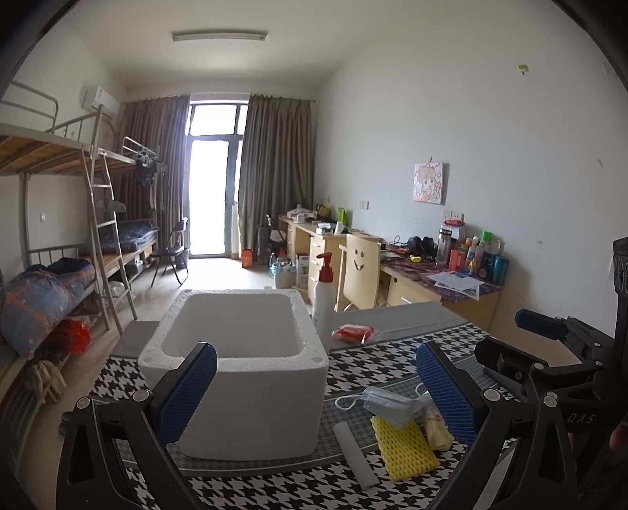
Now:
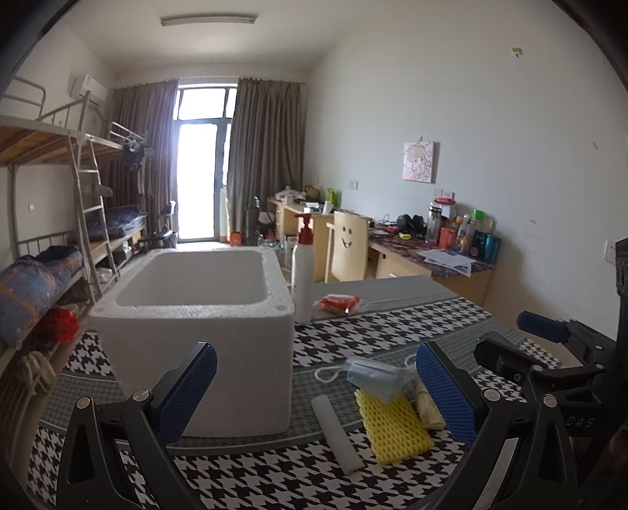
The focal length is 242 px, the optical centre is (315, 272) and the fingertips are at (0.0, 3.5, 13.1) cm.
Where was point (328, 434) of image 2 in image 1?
[347, 456]
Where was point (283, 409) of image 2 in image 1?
[311, 436]
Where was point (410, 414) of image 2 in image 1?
[419, 438]
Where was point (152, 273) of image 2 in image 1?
[186, 316]
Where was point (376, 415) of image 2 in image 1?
[390, 439]
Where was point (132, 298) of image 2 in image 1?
[175, 345]
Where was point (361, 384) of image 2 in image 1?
[377, 412]
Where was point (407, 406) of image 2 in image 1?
[417, 431]
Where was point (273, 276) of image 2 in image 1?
[305, 325]
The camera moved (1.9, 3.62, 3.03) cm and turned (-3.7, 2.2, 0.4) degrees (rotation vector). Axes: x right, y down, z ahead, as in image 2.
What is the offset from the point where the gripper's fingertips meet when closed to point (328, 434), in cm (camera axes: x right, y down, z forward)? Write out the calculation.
In image 1: (347, 456)
Lens distortion: too large to triangulate
Estimated depth ≈ 21.7 cm
Right of the camera ≈ 1.3 cm
Down from the camera ≈ 17.3 cm
Offset = (right, down, depth) - fingertips = (1.3, 17.3, 21.7) - (0.0, 3.5, 13.1) = (1.3, 13.8, 8.6) cm
Between the fingers? no
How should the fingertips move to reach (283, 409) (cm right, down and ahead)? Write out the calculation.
In image 1: (311, 436)
Lens distortion: too large to triangulate
Estimated depth ≈ 20.2 cm
Right of the camera ≈ -3.0 cm
Down from the camera ≈ 13.0 cm
Offset = (right, down, depth) - fingertips = (-3.0, 13.0, 20.2) - (0.0, 3.5, 13.1) = (-3.0, 9.5, 7.1) cm
Between the fingers? no
